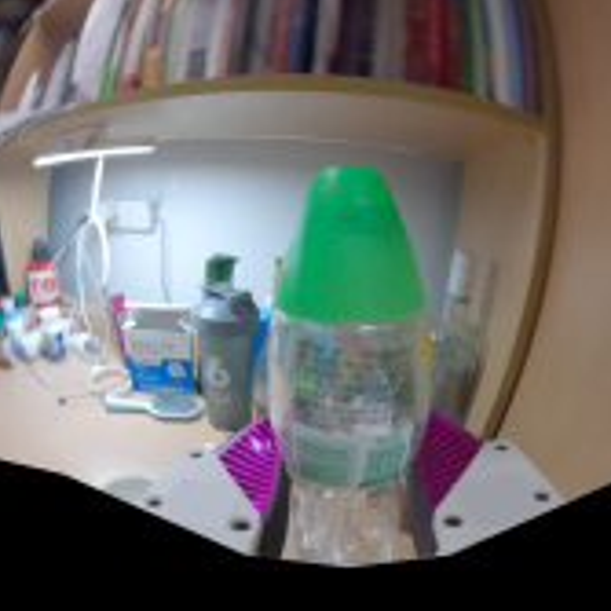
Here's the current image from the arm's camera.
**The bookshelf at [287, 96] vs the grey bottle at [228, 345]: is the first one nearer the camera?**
yes

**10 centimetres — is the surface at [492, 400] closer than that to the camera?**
no

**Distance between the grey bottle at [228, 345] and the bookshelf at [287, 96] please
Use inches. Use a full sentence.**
A string stretched from the grey bottle at [228, 345] to the bookshelf at [287, 96] would measure 12.1 inches.

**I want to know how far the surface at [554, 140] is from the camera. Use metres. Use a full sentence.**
The range from the camera to the surface at [554, 140] is 0.219 metres.

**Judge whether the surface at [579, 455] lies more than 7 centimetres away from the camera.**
yes

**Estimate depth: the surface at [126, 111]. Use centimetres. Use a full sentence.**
The z-distance from the camera to the surface at [126, 111] is 29.2 centimetres.

